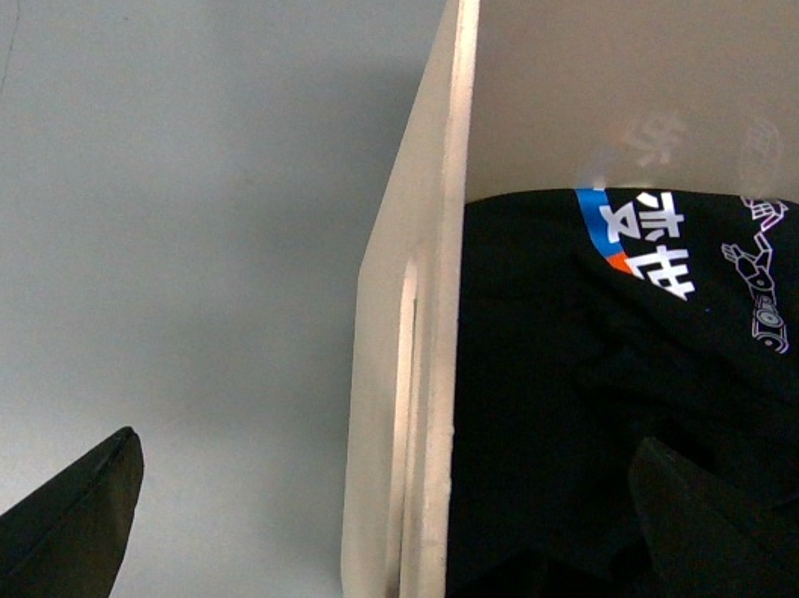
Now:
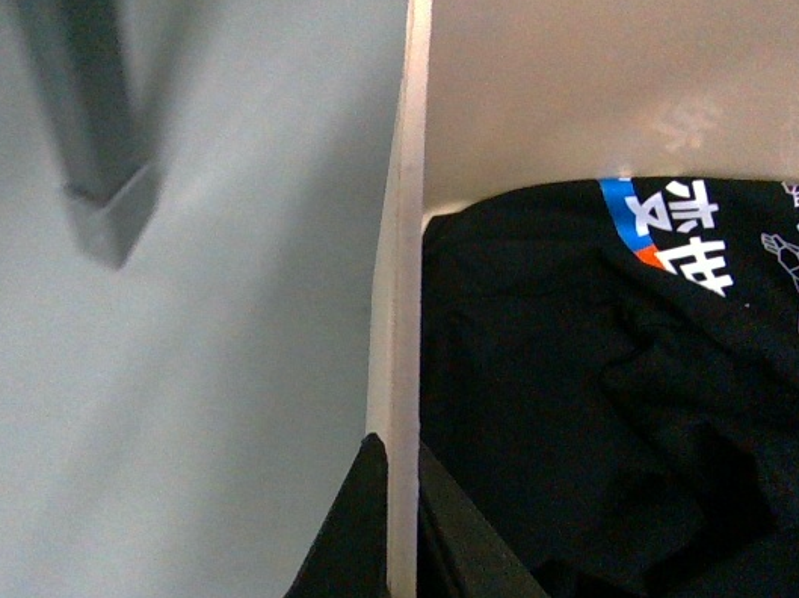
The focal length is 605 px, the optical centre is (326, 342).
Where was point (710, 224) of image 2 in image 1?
[676, 233]
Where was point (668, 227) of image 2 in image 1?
[637, 235]
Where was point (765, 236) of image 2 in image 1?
[724, 246]
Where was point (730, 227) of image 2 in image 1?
[693, 237]
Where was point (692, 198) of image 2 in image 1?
[660, 209]
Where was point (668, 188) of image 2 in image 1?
[639, 198]
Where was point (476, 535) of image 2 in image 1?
on the gripper
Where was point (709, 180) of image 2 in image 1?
[676, 192]
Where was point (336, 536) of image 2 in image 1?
on the gripper
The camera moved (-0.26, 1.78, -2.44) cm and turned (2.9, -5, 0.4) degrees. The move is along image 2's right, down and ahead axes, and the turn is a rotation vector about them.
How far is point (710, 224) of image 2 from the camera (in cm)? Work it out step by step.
Match in image 1: (676, 233)
Lens distortion: small
With the camera's turn undone = (676, 233) rotated by (-2.9, 5, -0.4) degrees = (746, 256)
Disparity in x = 746 - 710 = 36 px
Pixels from centre = 746 - 326 = 420 px
Depth = (focal length * move right - pixels from centre * move ahead) / disparity = (605 * (-0.26) - 420 * (-2.44)) / 36 = (-157.3 - (-1024.8)) / 36 = 867.5 / 36 = 24.1 cm
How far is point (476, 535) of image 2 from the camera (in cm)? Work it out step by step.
Match in image 1: it moves with the camera, so can't triangulate
Depth by eye ≈ 7.3 cm
